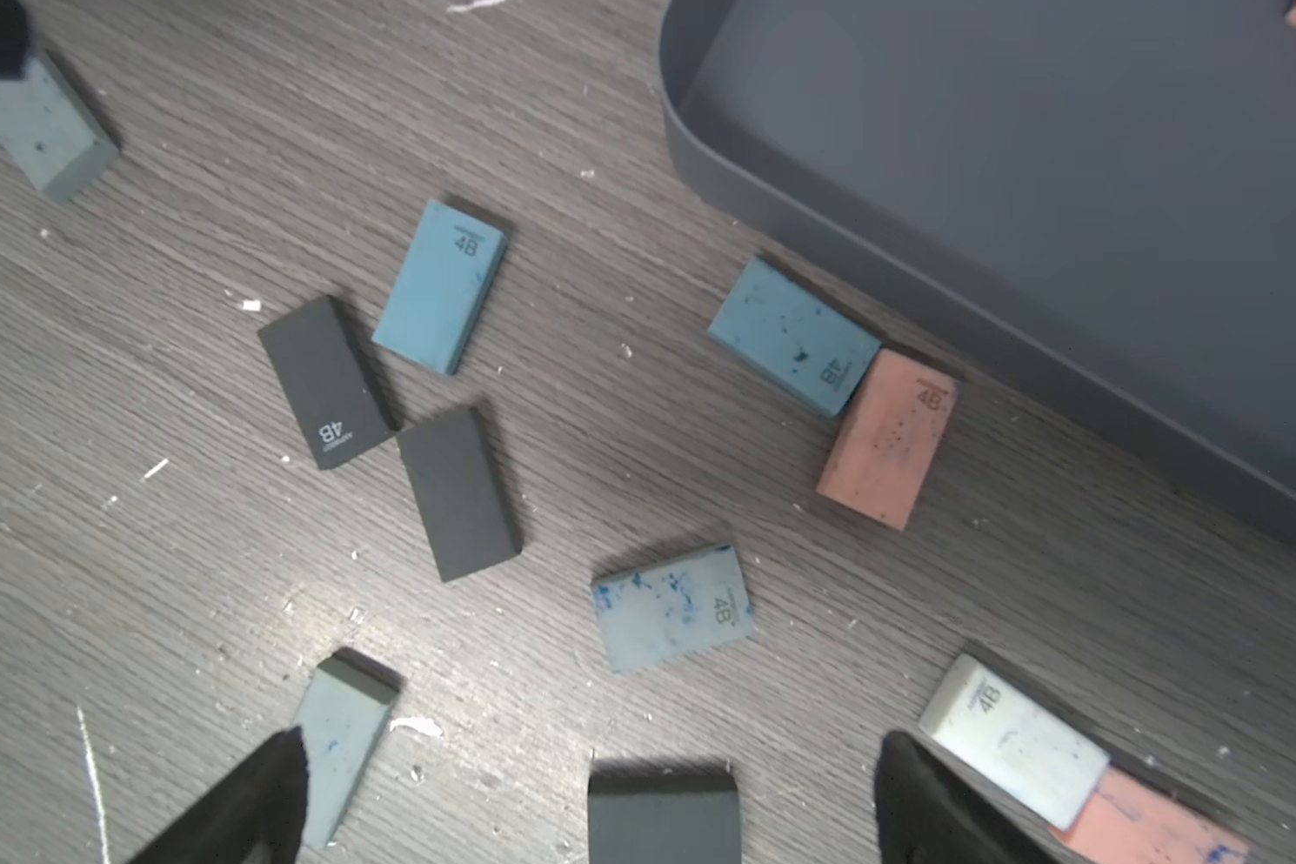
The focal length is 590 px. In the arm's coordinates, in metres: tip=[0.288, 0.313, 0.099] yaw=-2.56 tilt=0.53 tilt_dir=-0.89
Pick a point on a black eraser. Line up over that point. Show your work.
Black eraser: at (666, 827)
Where the gripper would land: (626, 628)
Offset right in the picture ≈ 0.012 m
Offset up in the picture ≈ -0.053 m
Picture right, in the arm's axes = (cos(yaw), sin(yaw)) = (cos(-2.56), sin(-2.56)) = (-0.836, -0.549)
Picture up, in the arm's axes = (-sin(yaw), cos(yaw)) = (0.549, -0.836)
Move = offset right · picture right + offset up · picture up = 0.012 · (-0.836, -0.549) + (-0.053) · (0.549, -0.836) = (-0.039, 0.038) m
Target = tip + move = (0.288, 0.313) + (-0.039, 0.038) = (0.249, 0.351) m
Distance to move = √((-0.039)² + 0.038²) = 0.054 m
Lined up already (within 0.02 m)? 0.054 ≥ 0.02, so no
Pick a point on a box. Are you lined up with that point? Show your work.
Box: at (1062, 170)
Where the gripper would land: (626, 628)
Offset right in the picture ≈ 0.130 m
Offset up in the picture ≈ 0.126 m
Picture right, in the arm's axes = (cos(yaw), sin(yaw)) = (cos(-2.56), sin(-2.56)) = (-0.836, -0.549)
Picture up, in the arm's axes = (-sin(yaw), cos(yaw)) = (0.549, -0.836)
Move = offset right · picture right + offset up · picture up = 0.130 · (-0.836, -0.549) + 0.126 · (0.549, -0.836) = (-0.040, -0.177) m
Target = tip + move = (0.288, 0.313) + (-0.040, -0.177) = (0.248, 0.136) m
Distance to move = √((-0.040)² + (-0.177)²) = 0.181 m
Lined up (within 0.02 m)? 0.181 ≥ 0.02, so no
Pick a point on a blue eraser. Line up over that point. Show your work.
Blue eraser: at (792, 331)
Where the gripper would land: (626, 628)
Offset right in the picture ≈ 0.048 m
Offset up in the picture ≈ 0.081 m
Picture right, in the arm's axes = (cos(yaw), sin(yaw)) = (cos(-2.56), sin(-2.56)) = (-0.836, -0.549)
Picture up, in the arm's axes = (-sin(yaw), cos(yaw)) = (0.549, -0.836)
Move = offset right · picture right + offset up · picture up = 0.048 · (-0.836, -0.549) + 0.081 · (0.549, -0.836) = (0.004, -0.094) m
Target = tip + move = (0.288, 0.313) + (0.004, -0.094) = (0.292, 0.219) m
Distance to move = √(0.004² + (-0.094)²) = 0.094 m
Lined up already (within 0.02 m)? 0.094 ≥ 0.02, so no
